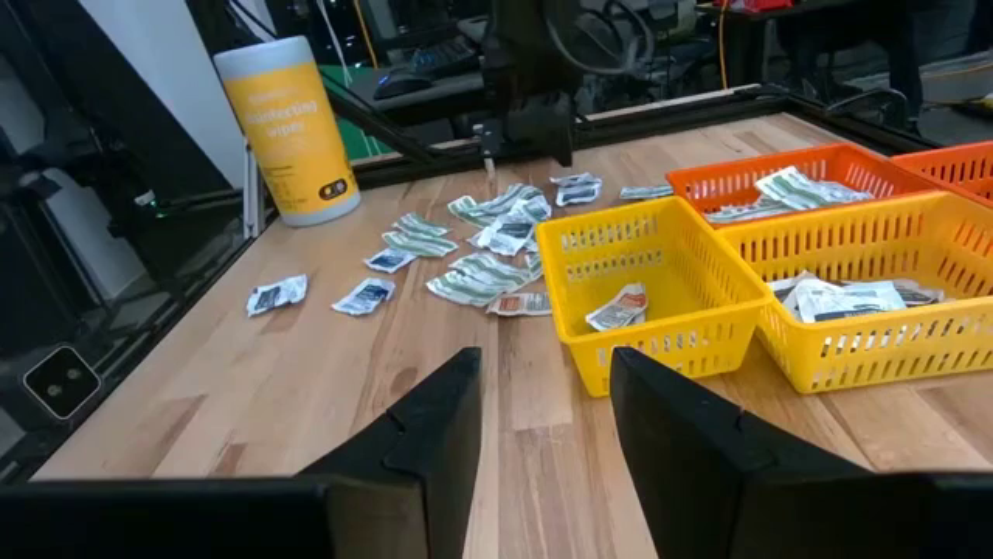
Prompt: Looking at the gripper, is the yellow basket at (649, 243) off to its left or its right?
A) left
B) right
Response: B) right

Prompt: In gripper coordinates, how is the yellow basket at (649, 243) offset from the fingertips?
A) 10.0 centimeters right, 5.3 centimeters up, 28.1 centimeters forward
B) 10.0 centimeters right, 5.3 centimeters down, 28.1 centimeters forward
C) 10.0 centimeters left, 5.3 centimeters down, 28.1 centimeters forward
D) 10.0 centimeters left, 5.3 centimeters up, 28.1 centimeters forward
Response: B) 10.0 centimeters right, 5.3 centimeters down, 28.1 centimeters forward

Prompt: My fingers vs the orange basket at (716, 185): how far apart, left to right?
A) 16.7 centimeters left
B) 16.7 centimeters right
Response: B) 16.7 centimeters right

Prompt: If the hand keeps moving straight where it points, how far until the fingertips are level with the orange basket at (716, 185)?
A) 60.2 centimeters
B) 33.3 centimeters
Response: B) 33.3 centimeters

